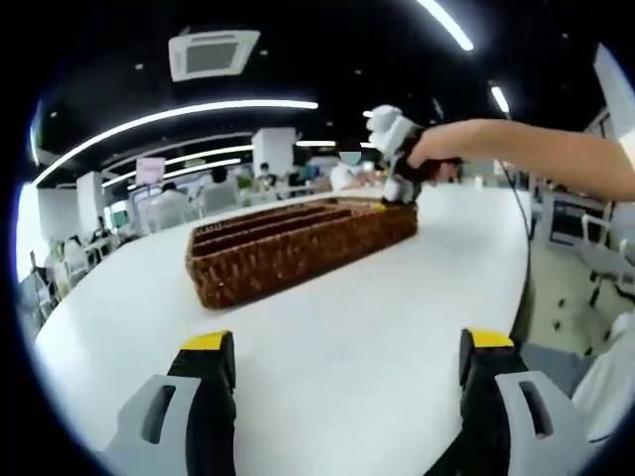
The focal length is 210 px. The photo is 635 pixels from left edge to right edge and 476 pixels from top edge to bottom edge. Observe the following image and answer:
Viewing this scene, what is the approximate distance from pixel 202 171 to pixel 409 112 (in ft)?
16.274

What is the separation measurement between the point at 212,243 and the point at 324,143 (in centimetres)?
483.8

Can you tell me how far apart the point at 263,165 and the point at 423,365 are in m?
4.223

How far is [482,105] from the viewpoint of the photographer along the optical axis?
287.2 cm

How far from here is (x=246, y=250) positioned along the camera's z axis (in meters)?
0.181

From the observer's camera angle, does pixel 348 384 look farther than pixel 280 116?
No

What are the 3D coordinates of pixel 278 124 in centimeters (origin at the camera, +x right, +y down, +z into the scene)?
(-127.2, -259.3, 387.4)

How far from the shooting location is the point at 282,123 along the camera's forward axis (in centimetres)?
389.8

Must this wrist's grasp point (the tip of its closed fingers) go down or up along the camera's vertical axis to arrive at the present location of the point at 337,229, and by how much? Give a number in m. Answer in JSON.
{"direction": "up", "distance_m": 0.068}

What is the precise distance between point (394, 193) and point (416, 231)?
0.080 m

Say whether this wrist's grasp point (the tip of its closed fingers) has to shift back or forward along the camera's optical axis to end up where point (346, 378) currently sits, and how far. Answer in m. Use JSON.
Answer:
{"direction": "back", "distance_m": 0.027}

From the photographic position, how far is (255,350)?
0.120m

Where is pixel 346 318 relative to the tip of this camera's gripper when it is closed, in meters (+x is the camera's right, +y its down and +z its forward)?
(0.010, 0.005, 0.025)

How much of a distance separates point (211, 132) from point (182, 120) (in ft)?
2.755

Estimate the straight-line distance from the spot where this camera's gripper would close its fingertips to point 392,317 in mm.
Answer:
47

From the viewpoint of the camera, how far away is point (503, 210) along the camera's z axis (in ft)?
1.497

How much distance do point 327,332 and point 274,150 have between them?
447.5cm

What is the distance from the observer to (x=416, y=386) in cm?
8.4

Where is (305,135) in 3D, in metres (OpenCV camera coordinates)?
(-0.723, -2.456, 4.233)

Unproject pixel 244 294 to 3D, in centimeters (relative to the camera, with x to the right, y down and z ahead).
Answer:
(-8.9, 4.7, 18.4)

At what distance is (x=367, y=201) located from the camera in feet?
1.452

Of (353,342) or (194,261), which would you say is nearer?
(353,342)

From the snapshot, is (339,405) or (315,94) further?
(315,94)

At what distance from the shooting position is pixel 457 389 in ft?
0.244

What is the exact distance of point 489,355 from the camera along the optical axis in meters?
0.065

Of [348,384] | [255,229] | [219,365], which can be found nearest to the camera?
[219,365]

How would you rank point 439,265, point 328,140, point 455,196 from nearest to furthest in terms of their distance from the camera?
point 439,265, point 455,196, point 328,140
